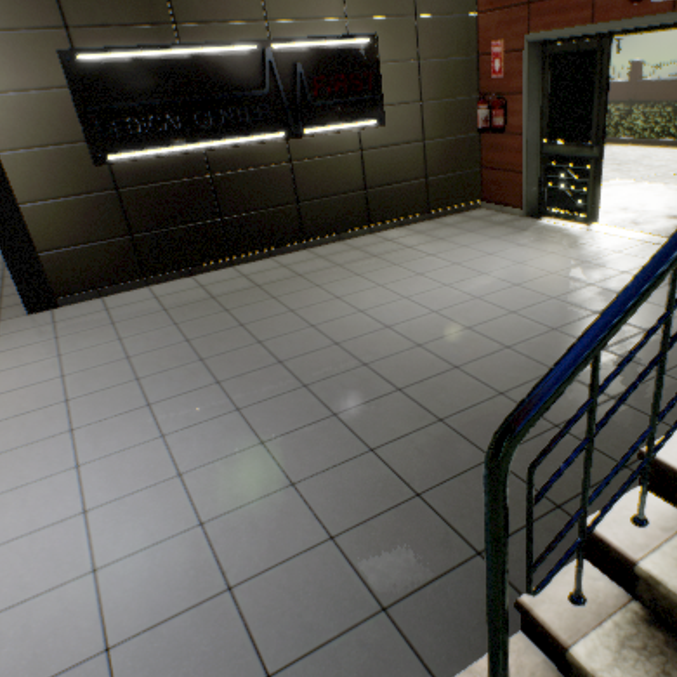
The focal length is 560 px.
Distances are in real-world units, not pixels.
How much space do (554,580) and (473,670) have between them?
405mm

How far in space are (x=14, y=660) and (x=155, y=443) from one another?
1.48 meters

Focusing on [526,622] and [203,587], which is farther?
[203,587]

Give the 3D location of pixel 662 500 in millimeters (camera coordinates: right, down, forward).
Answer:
(1158, 579, 1823)

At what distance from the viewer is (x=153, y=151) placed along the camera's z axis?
642 centimetres

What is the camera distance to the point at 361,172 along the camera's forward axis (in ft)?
24.9

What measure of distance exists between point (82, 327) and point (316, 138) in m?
3.55

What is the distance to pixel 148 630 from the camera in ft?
7.77

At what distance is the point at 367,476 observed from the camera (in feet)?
10.00

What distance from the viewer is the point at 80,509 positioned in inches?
126

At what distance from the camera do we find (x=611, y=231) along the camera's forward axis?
662 cm

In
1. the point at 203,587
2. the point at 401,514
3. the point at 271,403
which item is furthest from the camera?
the point at 271,403

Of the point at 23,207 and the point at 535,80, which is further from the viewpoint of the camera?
the point at 535,80

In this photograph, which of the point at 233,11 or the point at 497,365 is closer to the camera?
the point at 497,365

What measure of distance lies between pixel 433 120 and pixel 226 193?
3.08m

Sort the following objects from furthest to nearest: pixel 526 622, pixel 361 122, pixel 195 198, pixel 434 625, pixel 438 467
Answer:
pixel 361 122, pixel 195 198, pixel 438 467, pixel 434 625, pixel 526 622

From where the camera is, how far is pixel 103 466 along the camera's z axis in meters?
3.55

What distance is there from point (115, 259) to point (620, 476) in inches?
228

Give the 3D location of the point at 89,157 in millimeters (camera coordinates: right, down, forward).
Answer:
(-2524, -1867, 6260)

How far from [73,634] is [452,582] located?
1594mm

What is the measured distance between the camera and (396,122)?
758 cm

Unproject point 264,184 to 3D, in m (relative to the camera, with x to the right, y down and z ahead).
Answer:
(-0.85, -1.87, 7.10)

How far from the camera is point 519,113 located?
7.36 m
